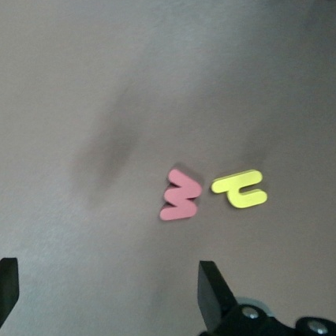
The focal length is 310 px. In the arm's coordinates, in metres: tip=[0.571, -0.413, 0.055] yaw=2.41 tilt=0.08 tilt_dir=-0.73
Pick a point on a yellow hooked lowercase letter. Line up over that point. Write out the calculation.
Yellow hooked lowercase letter: pixel (237, 181)
Where the gripper would land: (120, 237)
Error right in the picture ≈ 0.082 m
Error up in the picture ≈ 0.042 m
Picture right, in the arm's axes = (cos(yaw), sin(yaw)) = (cos(2.41), sin(2.41)) = (-0.744, 0.668)
Picture up, in the arm's axes = (-sin(yaw), cos(yaw)) = (-0.668, -0.744)
Move = error right × picture right + error up × picture up = 0.082 × (-0.744, 0.668) + 0.042 × (-0.668, -0.744) = (-0.089, 0.024) m
Target = tip + move = (0.571, -0.413) + (-0.089, 0.024) = (0.482, -0.389) m
Distance to move = √((-0.089)² + 0.024²) = 0.092 m
Lined up before the move (within 0.02 m)? 0.092 ≥ 0.02, so no
